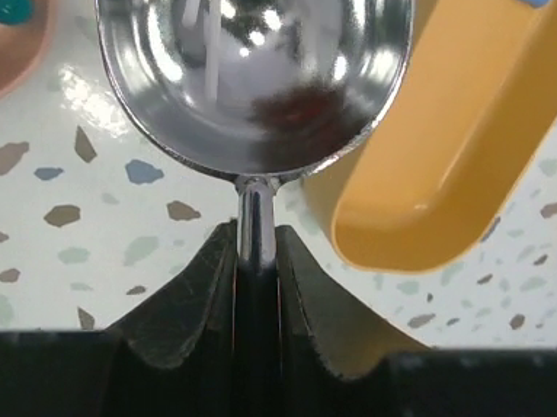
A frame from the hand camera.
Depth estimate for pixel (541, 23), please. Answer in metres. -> 0.289 metres.
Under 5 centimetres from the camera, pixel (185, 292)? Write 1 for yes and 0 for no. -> 0
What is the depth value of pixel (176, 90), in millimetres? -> 113 millimetres.
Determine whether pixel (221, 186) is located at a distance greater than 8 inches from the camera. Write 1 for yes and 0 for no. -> 1
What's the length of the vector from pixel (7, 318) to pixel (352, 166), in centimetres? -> 18.8 centimetres.
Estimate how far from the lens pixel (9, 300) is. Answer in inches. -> 11.1 inches.
